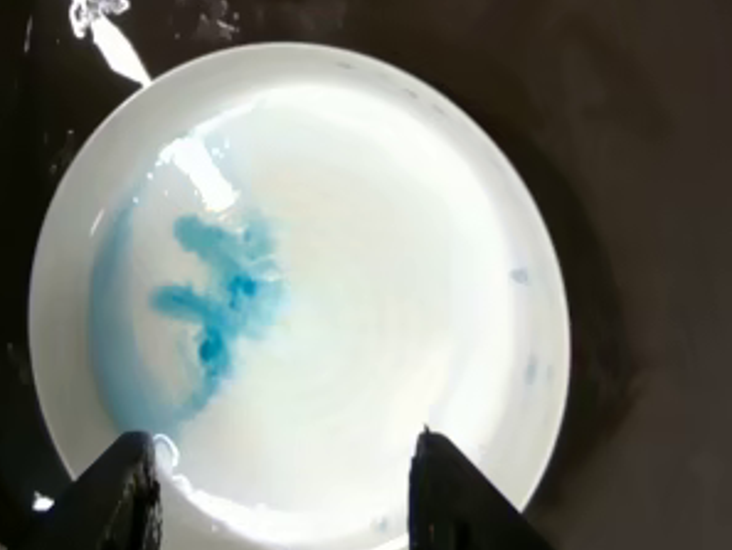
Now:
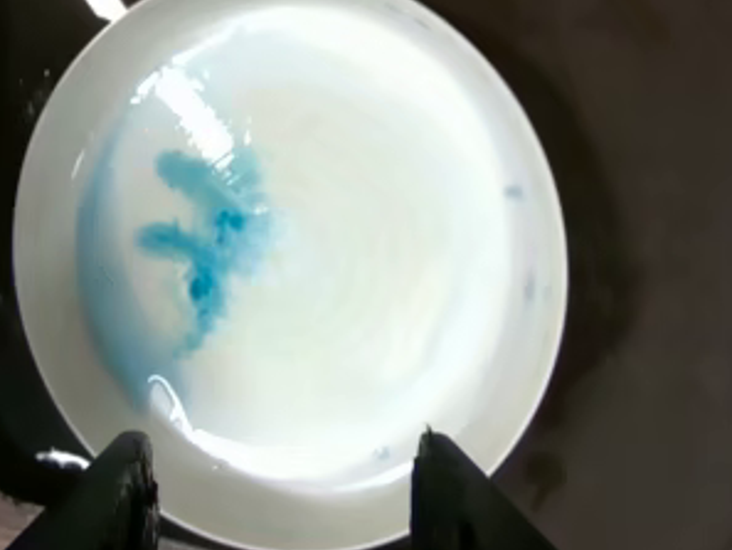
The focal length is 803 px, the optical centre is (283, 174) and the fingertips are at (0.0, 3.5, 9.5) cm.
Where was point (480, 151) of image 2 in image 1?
[488, 234]
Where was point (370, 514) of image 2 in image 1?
out of view
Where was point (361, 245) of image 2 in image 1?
[369, 317]
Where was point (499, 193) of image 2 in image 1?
[505, 276]
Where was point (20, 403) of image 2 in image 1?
[22, 453]
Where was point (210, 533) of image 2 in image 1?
out of view
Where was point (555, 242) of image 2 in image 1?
[559, 326]
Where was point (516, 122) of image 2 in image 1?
[524, 208]
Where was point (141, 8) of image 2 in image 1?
[169, 78]
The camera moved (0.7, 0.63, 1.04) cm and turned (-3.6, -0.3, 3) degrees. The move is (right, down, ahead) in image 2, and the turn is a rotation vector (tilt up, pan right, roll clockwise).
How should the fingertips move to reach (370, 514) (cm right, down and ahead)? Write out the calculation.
In image 1: out of view, so can't triangulate
Depth ≈ 25.4 cm
Right of the camera = (x - centre x) × depth / focal length = (370 - 283) × 25.4 / 803 = 2.8 cm
Down from the camera = (y - centre y) × depth / focal length = (514 - 174) × 25.4 / 803 = 10.8 cm
From the fingertips = (right, down, depth) - fingertips = (2.8, 10.8, 25.4) - (0.0, 3.5, 9.5) = (2.8, 7.3, 15.9) cm
Would closing now pinch that exact spot? no
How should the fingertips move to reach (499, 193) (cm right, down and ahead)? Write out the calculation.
In image 1: (505, 276)
Lens distortion: small
Corrected for the turn = (505, 276) rotated by (3.6, 0.3, -3) degrees = (512, 213)
Parallax in y = 213 - 193 = 20 px
Pixels from centre = 213 - 174 = 39 px
Depth = (focal length × move down - pixels from centre × move ahead) / parallax = (803 × 0.63 - 39 × 1.04) / 20 = (505.89 - 40.56) / 20 = 465.33 / 20 = 23.3 cm
Right of the camera = (x - centre x) × depth / focal length = (499 - 283) × 23.3 / 803 = 6.3 cm
Down from the camera = (y - centre y) × depth / focal length = (193 - 174) × 23.3 / 803 = 0.6 cm
From the fingertips = (right, down, depth) - fingertips = (6.3, 0.6, 23.3) - (0.0, 3.5, 9.5) = (6.3, -2.9, 13.8) cm
Would closing now pinch that exact spot? no
